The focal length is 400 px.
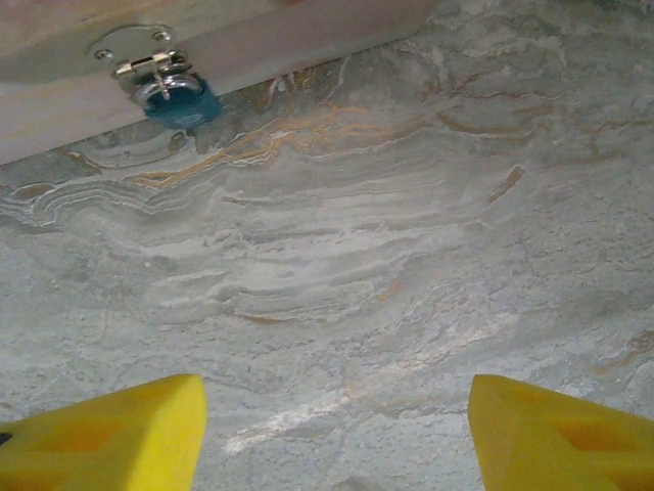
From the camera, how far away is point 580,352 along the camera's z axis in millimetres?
215

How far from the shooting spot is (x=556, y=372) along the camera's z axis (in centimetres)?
21.4

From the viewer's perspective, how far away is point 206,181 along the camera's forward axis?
0.183 metres

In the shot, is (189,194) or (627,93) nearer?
(189,194)

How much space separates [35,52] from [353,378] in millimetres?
173

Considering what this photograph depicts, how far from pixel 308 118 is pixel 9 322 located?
162 mm

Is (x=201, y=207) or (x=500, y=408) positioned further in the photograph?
(x=201, y=207)

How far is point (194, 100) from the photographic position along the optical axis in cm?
14.2

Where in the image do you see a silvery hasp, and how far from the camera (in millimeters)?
(143, 61), 99 millimeters

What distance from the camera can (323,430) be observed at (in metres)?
0.199

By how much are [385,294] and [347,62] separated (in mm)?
112

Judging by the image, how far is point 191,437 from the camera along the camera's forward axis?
8.6 cm

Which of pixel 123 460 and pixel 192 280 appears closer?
pixel 123 460

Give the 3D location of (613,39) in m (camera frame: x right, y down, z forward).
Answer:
(0.145, -0.106, 0.204)

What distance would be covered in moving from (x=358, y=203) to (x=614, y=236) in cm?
14.1

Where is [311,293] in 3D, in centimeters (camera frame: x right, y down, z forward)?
(-1.0, 2.2, 19.3)

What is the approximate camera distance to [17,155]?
0.542 feet

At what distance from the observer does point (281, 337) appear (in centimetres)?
19.3
